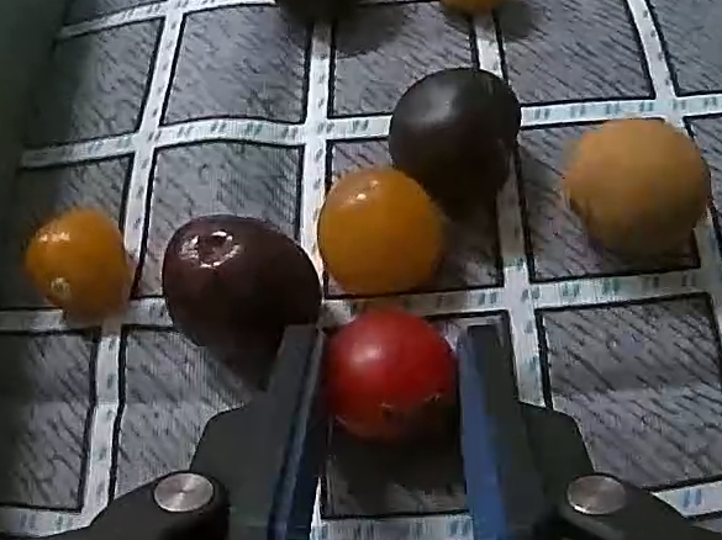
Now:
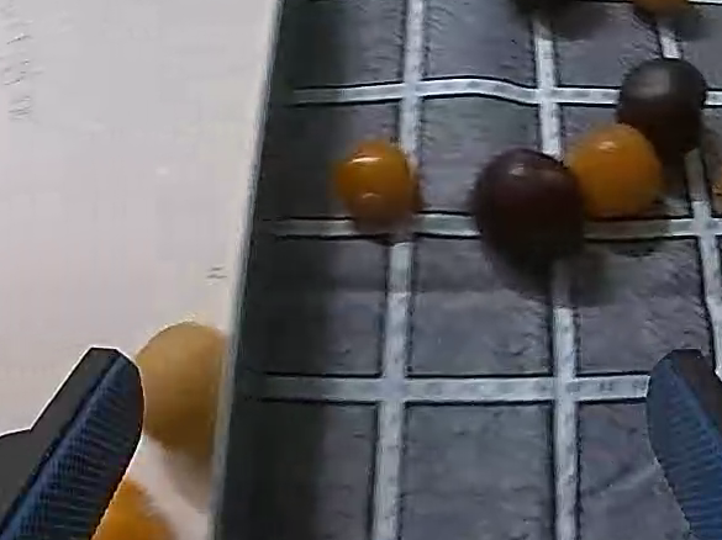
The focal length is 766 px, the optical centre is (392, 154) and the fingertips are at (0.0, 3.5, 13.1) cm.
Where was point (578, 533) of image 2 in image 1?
out of view
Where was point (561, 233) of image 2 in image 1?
[280, 325]
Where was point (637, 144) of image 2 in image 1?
[405, 192]
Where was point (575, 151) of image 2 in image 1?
[328, 205]
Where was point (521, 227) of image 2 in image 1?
[214, 319]
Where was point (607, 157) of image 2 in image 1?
[357, 213]
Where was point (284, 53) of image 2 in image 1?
out of view
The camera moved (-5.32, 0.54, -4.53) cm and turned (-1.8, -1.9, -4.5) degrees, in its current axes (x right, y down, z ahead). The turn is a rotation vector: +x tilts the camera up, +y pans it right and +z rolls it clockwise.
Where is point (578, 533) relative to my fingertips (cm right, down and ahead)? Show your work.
Same point in image 1: out of view, so can't triangulate
Estimated depth ~ 14.2 cm
Right of the camera ~ 3.9 cm
Down from the camera ~ 7.9 cm
From the fingertips = (right, down, depth) - fingertips = (3.9, 7.9, 14.2) - (0.0, 3.5, 13.1) = (3.9, 4.4, 1.1) cm
Between the fingers? no
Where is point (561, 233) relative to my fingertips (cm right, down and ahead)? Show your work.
Same point in image 1: (280, 325)
Lens distortion: small
Without the rotation = (280, 325) rotated by (1.8, 1.9, 4.5) degrees = (294, 291)
Shift in x = 294 - 561 = -267 px
Pixels from centre = 294 - 392 = -98 px
Depth = (focal length * move right - pixels from centre * move ahead) / shift = (766 * (-5.32) - (-98) * (-4.53)) / (-267) = (-4075.12 - 443.94) / (-267) = -4519.06 / (-267) = 16.9 cm
Right of the camera = (x - centre x) * depth / focal length = (561 - 392) * 16.9 / 766 = 3.7 cm
Down from the camera = (y - centre y) * depth / focal length = (233 - 154) * 16.9 / 766 = 1.7 cm
From the fingertips = (right, down, depth) - fingertips = (3.7, 1.7, 16.9) - (0.0, 3.5, 13.1) = (3.7, -1.8, 3.8) cm
Between the fingers? no
